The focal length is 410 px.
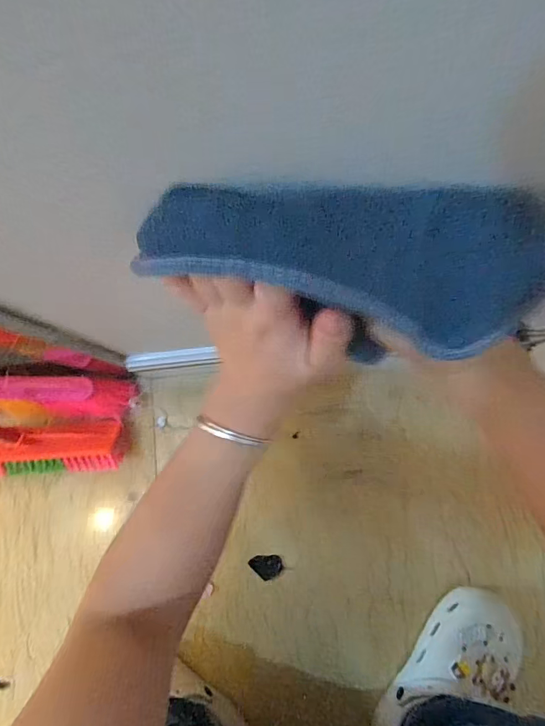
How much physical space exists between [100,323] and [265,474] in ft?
1.348

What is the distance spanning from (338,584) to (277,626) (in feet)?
0.340

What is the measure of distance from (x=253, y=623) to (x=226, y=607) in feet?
0.142

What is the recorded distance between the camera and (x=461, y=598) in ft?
1.735

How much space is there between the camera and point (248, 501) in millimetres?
582

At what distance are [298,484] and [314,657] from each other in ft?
0.768

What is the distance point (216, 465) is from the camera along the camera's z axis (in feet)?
1.068

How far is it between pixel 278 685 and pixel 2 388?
548 millimetres

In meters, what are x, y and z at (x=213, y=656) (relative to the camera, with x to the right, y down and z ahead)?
(-0.084, 0.411, 0.549)

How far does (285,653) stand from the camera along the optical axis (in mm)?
552

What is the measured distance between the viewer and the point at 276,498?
58.8 cm

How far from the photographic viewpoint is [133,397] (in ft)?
2.000

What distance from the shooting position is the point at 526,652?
1.748 ft

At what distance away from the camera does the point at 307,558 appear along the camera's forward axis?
0.578 metres

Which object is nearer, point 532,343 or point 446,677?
point 446,677

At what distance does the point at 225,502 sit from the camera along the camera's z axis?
0.324 metres

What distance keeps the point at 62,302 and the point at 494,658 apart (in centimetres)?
79.9

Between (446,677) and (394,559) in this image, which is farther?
(394,559)

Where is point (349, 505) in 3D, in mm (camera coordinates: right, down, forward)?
(107, 205, 584)

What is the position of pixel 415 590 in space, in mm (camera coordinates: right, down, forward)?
(193, 313, 559)

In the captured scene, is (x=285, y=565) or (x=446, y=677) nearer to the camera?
(x=446, y=677)
